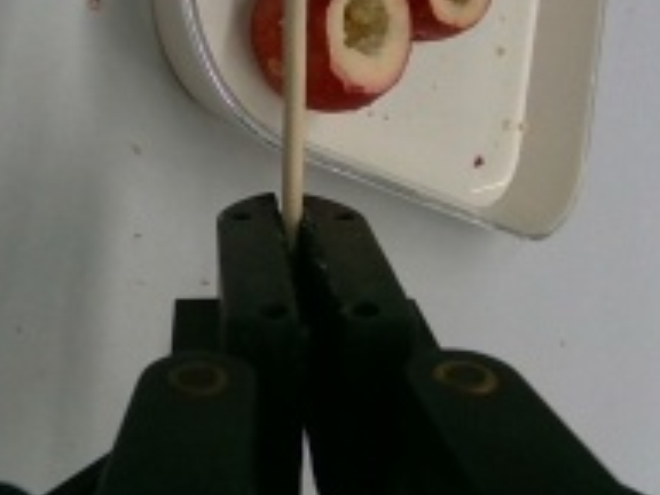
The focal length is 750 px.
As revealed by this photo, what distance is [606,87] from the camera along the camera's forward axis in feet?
0.925

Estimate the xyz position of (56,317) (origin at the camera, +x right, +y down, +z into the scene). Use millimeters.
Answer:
(-46, 12, 121)

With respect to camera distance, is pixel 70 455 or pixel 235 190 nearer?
pixel 70 455

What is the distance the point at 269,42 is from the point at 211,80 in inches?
1.02

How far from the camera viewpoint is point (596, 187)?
0.280 meters

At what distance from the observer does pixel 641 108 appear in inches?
12.09

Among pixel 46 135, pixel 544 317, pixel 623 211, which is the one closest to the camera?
pixel 46 135

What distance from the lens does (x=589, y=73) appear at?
0.227 m

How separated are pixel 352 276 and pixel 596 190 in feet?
0.730

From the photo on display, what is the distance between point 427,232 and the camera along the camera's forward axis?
0.203m

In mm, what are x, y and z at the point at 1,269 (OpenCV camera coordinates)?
(-52, 4, 113)

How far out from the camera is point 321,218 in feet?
0.300

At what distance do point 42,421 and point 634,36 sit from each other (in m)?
0.265

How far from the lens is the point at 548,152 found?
227 mm

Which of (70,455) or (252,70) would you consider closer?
(70,455)

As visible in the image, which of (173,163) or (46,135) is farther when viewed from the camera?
(173,163)

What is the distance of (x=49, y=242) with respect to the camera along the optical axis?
119 mm

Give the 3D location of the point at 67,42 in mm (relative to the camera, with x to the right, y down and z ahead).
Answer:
(-44, -34, 118)

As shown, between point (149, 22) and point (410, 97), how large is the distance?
77 mm

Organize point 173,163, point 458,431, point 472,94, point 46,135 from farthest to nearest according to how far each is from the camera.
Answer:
point 472,94 > point 173,163 > point 46,135 > point 458,431

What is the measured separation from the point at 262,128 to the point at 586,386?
199mm

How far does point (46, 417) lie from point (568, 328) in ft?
0.644

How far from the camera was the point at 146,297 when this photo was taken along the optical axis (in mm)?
135
